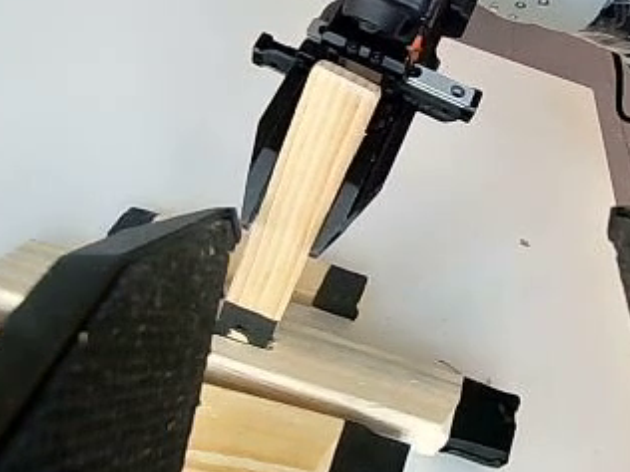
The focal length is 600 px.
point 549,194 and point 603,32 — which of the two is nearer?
point 603,32

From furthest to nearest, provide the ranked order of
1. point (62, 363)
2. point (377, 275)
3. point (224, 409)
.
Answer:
point (377, 275) > point (224, 409) > point (62, 363)

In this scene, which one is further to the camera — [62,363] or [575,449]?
[575,449]

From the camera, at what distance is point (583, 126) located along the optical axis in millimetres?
546

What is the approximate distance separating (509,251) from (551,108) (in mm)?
240

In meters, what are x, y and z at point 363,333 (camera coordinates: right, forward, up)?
(0.026, 0.320, -0.051)

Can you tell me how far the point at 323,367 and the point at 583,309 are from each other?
0.18 meters

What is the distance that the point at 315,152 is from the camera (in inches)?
8.78

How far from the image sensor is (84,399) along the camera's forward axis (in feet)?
0.21

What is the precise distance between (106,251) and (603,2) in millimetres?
282

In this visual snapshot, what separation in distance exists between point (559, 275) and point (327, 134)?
0.24m

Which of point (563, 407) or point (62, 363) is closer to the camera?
point (62, 363)

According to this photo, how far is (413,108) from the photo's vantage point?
10.26 inches

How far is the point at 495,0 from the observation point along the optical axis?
0.28 meters

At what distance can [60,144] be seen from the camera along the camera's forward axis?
378mm

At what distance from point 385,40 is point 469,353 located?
0.18m

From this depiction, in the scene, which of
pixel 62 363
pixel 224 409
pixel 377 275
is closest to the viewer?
pixel 62 363

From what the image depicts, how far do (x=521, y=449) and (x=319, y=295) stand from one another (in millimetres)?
124

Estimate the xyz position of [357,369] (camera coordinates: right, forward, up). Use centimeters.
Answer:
(2.1, 28.5, -6.1)

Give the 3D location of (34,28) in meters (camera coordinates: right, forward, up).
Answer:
(-0.198, 0.456, 0.150)

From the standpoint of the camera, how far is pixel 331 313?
32.3 centimetres

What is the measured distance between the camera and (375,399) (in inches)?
10.81

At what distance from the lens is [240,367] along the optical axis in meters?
0.27
